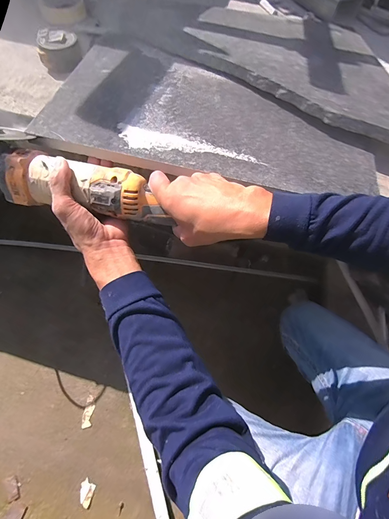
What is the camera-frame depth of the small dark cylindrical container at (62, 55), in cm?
47.8
